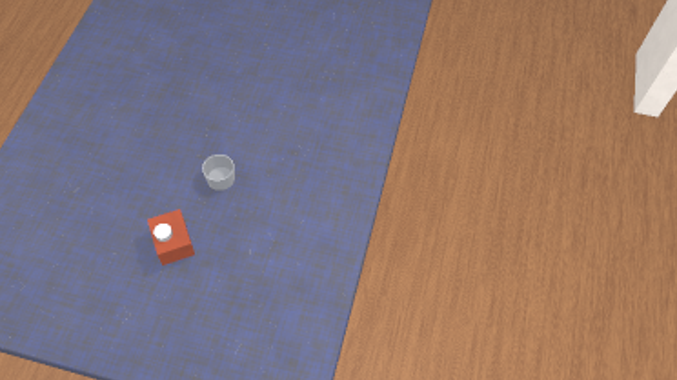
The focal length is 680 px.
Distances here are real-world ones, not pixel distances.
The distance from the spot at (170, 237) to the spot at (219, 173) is 165 millimetres.
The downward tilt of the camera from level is 59 degrees.
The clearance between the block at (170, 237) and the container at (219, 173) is 74 millimetres.
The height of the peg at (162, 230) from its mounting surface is 11 millimetres.
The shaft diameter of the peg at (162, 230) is 28 millimetres.
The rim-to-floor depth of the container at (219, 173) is 34 millimetres.
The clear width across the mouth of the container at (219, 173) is 50 millimetres.
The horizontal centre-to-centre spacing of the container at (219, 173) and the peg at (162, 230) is 151 millimetres.
